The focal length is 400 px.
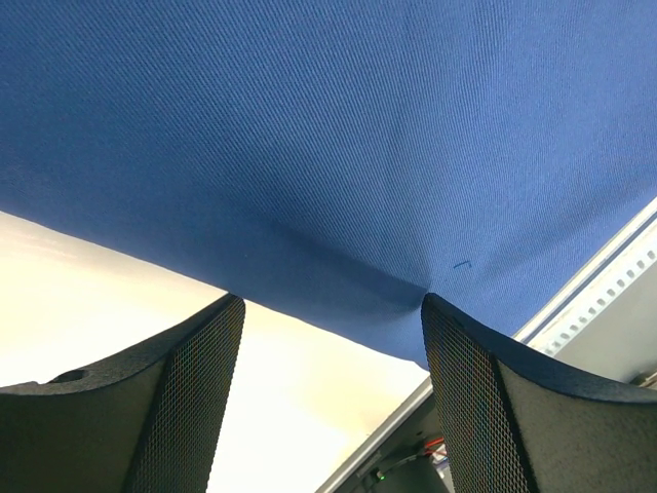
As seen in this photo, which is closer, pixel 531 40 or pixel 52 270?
pixel 531 40

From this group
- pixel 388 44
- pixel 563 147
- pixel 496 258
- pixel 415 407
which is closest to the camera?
pixel 388 44

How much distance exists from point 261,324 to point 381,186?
11.6cm

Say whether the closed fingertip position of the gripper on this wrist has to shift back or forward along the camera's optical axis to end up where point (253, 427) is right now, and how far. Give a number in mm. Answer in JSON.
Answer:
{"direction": "forward", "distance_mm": 112}

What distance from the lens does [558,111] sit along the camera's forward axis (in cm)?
12.0

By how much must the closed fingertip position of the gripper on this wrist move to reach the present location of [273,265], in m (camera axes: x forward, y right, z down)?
(-0.016, -0.019, -0.015)

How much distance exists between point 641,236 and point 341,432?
0.286 m

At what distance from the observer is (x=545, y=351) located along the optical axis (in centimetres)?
37.1

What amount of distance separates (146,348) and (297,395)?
0.181 m

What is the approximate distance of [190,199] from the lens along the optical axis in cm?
11.4

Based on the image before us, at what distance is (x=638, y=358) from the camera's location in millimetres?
494

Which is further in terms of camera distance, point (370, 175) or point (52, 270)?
point (52, 270)

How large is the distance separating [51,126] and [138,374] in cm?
6.4

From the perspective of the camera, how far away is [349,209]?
12.2 cm

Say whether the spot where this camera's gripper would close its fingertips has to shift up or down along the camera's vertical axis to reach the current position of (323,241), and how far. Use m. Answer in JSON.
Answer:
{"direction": "up", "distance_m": 0.023}

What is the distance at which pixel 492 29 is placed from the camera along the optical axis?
0.102 metres

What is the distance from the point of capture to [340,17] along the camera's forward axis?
3.75 inches

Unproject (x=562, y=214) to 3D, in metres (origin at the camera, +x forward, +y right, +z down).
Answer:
(0.143, 0.082, -0.013)

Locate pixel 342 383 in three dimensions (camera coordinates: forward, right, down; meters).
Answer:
(0.272, 0.005, 0.091)

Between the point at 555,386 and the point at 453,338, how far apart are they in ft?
0.157

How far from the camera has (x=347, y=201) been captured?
121 mm

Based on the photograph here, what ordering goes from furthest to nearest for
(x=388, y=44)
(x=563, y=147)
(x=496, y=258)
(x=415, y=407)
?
(x=415, y=407)
(x=496, y=258)
(x=563, y=147)
(x=388, y=44)

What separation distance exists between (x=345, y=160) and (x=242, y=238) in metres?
0.040

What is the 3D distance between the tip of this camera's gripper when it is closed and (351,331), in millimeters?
14

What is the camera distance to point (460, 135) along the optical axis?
116 millimetres

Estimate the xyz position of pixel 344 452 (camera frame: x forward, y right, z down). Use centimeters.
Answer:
(33.8, 0.8, 17.2)

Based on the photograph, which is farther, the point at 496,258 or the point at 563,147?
the point at 496,258
